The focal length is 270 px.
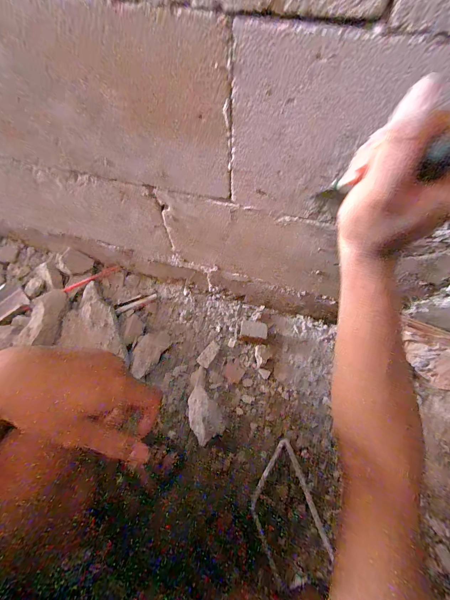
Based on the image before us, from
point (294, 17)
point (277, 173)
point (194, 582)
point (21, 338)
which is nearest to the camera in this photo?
point (294, 17)

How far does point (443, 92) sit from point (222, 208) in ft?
0.863

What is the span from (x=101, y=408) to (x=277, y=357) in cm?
41.2

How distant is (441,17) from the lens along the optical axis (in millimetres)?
179

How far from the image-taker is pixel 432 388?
1.873 ft

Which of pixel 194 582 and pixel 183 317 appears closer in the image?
pixel 194 582

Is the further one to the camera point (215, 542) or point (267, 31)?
point (215, 542)

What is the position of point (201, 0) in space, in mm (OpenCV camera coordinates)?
(-18, -228, 203)

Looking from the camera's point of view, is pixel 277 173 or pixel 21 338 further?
pixel 21 338

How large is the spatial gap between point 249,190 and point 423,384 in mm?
569

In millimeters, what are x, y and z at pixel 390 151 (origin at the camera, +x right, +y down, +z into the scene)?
(92, -83, 149)

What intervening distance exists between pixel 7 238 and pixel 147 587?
2.855 ft

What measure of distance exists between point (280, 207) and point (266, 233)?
0.056 m

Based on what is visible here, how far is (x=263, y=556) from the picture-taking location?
500 millimetres

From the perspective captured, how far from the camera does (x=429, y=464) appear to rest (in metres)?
0.582

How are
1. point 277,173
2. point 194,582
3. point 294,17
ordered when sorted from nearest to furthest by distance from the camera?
point 294,17 < point 277,173 < point 194,582

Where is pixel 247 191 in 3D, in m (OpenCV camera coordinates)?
(0.030, -0.147, 0.362)

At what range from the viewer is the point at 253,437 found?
60.4cm

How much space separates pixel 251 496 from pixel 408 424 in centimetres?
45.6

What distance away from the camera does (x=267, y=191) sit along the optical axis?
0.352 meters

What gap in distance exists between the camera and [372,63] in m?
0.210

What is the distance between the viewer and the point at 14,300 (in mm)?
727

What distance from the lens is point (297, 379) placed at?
636 millimetres
